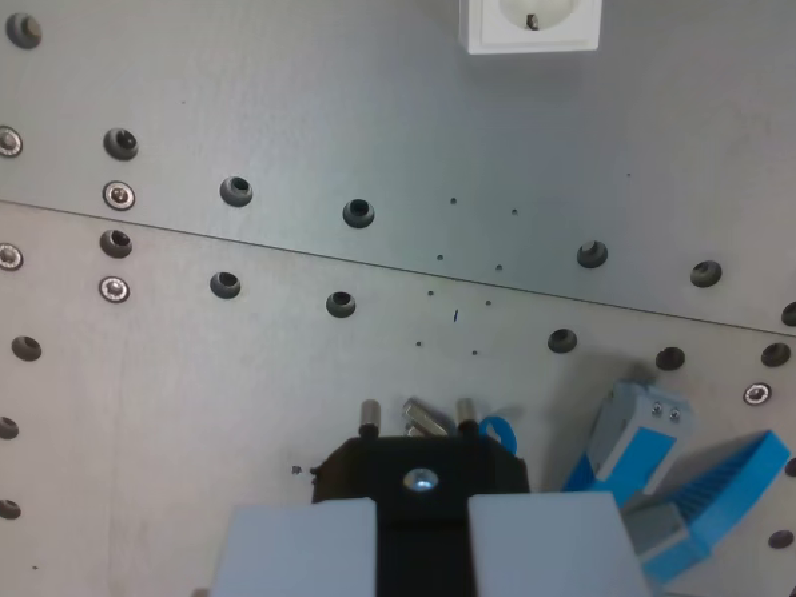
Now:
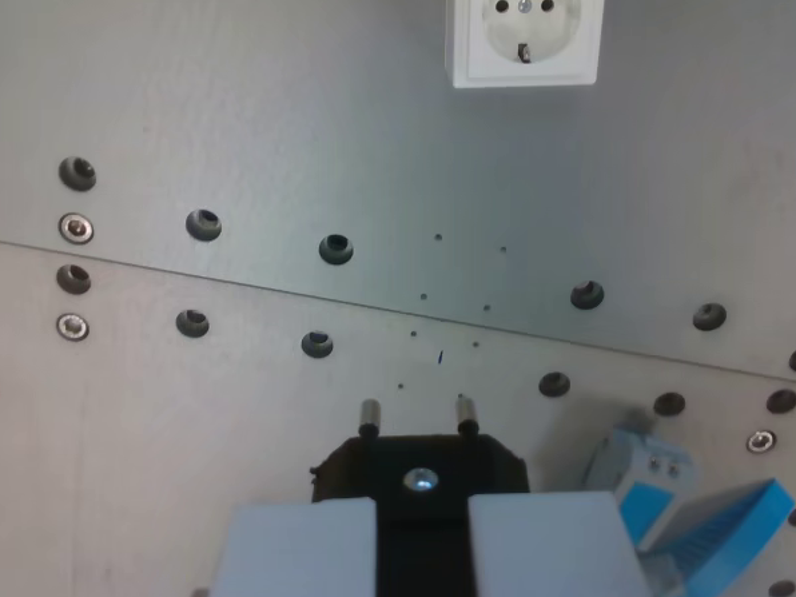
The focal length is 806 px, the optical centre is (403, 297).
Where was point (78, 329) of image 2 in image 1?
[119, 291]
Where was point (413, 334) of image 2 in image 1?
[430, 294]
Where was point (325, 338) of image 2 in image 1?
[348, 298]
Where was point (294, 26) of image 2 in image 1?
[320, 3]
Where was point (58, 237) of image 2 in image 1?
[102, 204]
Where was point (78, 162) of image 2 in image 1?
[120, 133]
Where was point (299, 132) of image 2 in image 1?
[325, 103]
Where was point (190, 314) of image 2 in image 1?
[223, 276]
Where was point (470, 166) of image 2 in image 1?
[483, 132]
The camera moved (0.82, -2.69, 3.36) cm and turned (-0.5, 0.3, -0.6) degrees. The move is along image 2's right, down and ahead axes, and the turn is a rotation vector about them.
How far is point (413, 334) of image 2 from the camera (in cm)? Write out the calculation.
In image 1: (430, 294)
Lens distortion: small
With the camera's turn undone = (430, 294) rotated by (0.5, -0.3, 0.6) degrees = (426, 287)
Disparity in y = 287 - 334 = -47 px
Pixels from centre = 287 - 297 = -10 px
Depth = (focal length * move down - pixels from centre * move ahead) / disparity = (806 * (-2.69) - (-10) * 3.36) / (-47) = (-2168.14 - (-33.6)) / (-47) = -2134.54 / (-47) = 45.4 cm
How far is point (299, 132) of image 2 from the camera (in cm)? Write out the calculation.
In image 1: (325, 103)
Lens distortion: small
With the camera's turn undone = (325, 103) rotated by (0.5, -0.3, 0.6) degrees = (323, 95)
Disparity in y = 95 - 132 = -37 px
Pixels from centre = 95 - 297 = -202 px
Depth = (focal length * move down - pixels from centre * move ahead) / disparity = (806 * (-2.69) - (-202) * 3.36) / (-37) = (-2168.14 - (-678.72)) / (-37) = -1489.42 / (-37) = 40.3 cm
